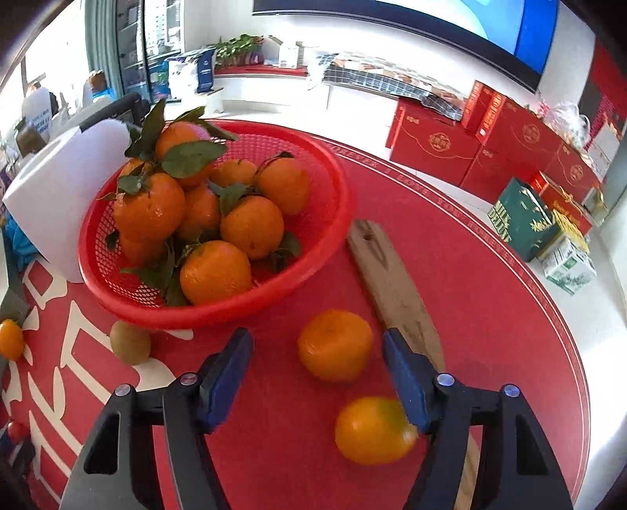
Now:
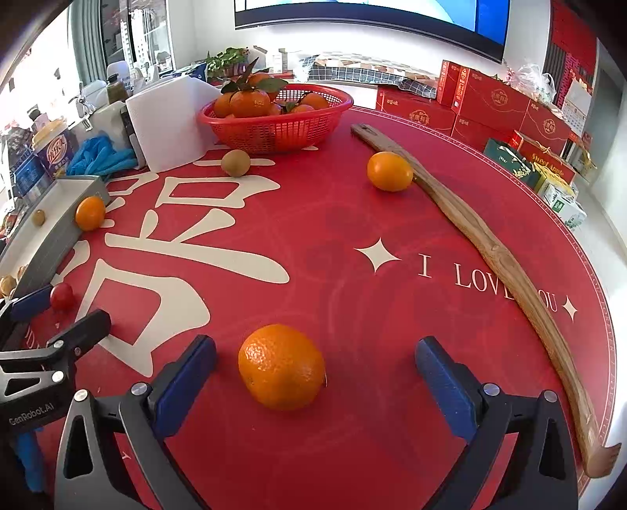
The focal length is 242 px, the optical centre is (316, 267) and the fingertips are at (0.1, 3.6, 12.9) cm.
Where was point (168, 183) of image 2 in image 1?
[72, 319]
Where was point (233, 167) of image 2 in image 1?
[122, 355]
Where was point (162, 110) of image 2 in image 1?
[43, 201]
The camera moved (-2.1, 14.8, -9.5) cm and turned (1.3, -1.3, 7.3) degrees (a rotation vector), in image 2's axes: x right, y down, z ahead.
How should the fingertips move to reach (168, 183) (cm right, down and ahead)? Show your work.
Same point in image 1: (72, 319)
Lens distortion: too large to triangulate
Depth ≈ 20.3 cm
Right of the camera ≈ -15.1 cm
Down from the camera ≈ -8.6 cm
From the fingertips = (right, down, depth) - fingertips = (-15.1, -8.6, 20.3) - (0.1, 3.6, 12.9) = (-15.2, -12.2, 7.4) cm
Between the fingers? no
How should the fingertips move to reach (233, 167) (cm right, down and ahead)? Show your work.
Same point in image 1: (122, 355)
Lens distortion: too large to triangulate
Depth ≈ 18.9 cm
Right of the camera ≈ -7.2 cm
Down from the camera ≈ -8.7 cm
From the fingertips = (right, down, depth) - fingertips = (-7.2, -8.7, 18.9) - (0.1, 3.6, 12.9) = (-7.3, -12.3, 6.0) cm
Between the fingers? no
